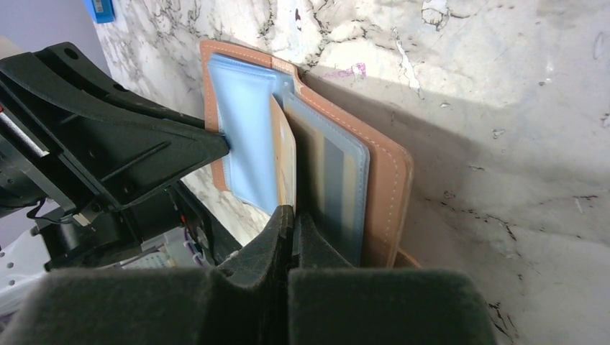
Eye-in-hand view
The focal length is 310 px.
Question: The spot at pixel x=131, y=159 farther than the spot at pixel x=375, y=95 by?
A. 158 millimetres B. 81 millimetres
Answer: B. 81 millimetres

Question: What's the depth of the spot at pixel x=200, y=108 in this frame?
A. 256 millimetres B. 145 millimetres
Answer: A. 256 millimetres

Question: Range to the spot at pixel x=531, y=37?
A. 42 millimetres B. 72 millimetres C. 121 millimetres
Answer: B. 72 millimetres

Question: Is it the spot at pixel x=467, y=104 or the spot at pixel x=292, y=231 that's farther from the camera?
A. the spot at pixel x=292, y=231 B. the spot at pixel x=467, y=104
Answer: A. the spot at pixel x=292, y=231

